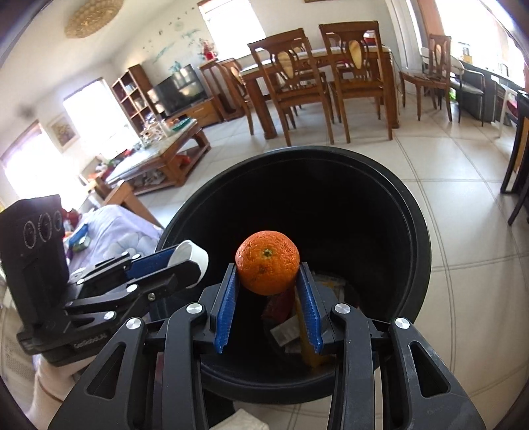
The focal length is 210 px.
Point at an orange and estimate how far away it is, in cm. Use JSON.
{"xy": [267, 261], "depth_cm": 11.1}
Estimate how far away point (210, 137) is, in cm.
273.5
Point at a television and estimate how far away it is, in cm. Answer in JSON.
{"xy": [180, 88], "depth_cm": 287.2}
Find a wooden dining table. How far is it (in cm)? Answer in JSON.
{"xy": [320, 62], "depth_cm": 124.9}
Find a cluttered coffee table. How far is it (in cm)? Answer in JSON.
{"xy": [165, 152], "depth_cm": 177.1}
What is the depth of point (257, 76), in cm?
148.0
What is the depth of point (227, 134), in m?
2.576
